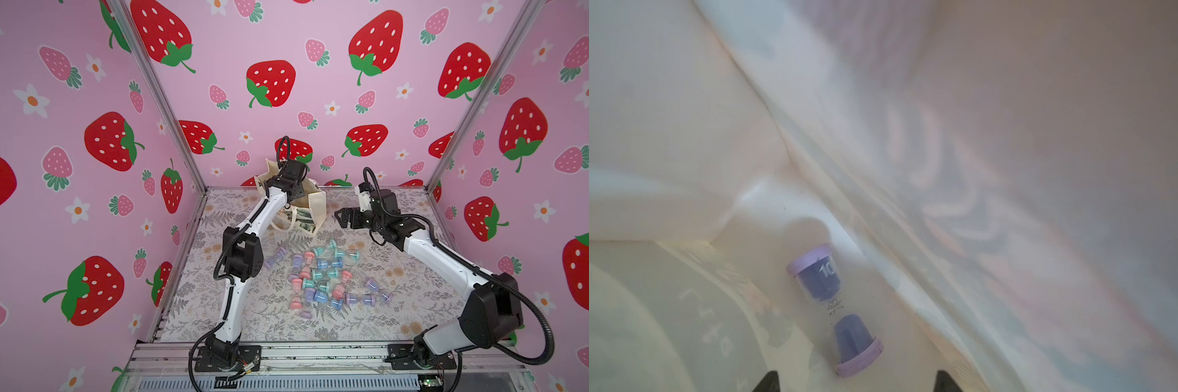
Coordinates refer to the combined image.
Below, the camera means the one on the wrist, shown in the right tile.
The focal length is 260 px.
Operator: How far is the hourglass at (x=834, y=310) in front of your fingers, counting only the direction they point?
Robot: Still 12.7 centimeters.
